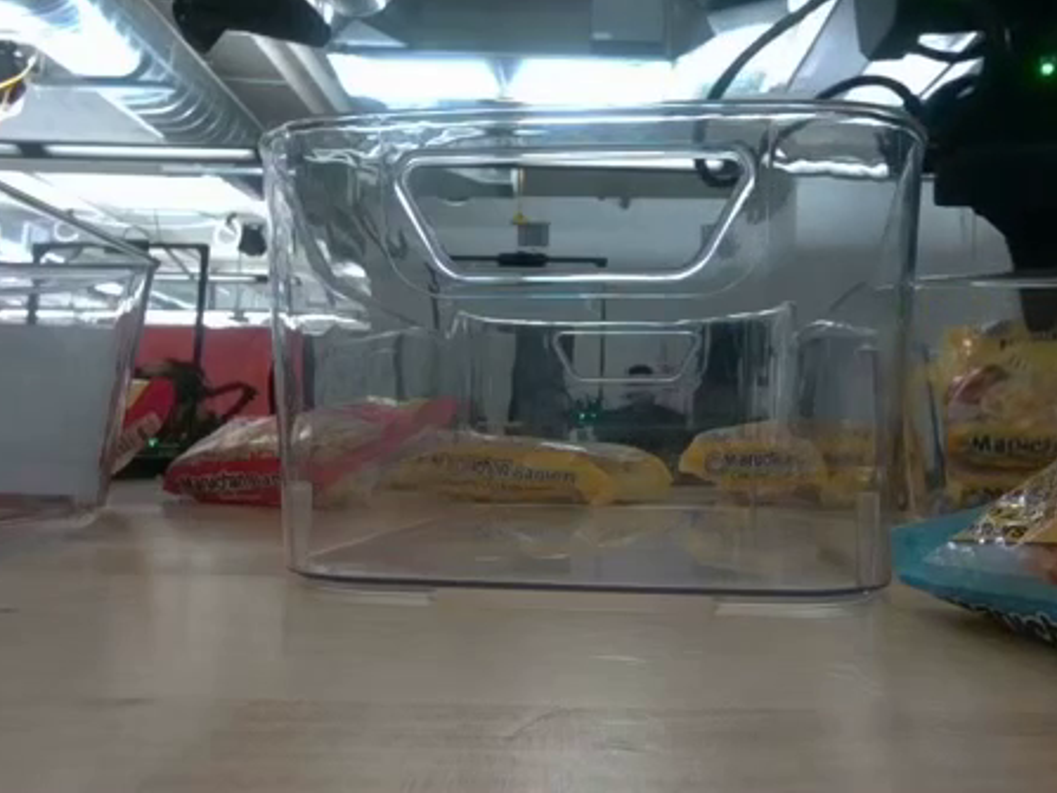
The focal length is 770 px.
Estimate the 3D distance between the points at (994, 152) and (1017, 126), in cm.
6.6
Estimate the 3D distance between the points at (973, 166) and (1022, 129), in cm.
6.8
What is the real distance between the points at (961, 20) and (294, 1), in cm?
35.3
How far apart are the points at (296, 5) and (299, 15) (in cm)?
0.5
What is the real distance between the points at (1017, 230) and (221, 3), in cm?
44.6
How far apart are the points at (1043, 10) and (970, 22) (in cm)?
3.5
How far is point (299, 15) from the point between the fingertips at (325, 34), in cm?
1.7
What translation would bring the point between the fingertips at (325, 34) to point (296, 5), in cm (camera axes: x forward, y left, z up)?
-1.3, 1.2, 1.0
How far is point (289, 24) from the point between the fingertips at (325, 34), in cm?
2.0
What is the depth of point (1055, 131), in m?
0.39
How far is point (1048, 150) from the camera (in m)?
0.34
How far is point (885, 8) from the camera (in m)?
0.37
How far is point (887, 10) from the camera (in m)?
0.37
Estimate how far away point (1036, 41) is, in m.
0.38
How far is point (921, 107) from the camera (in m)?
0.41
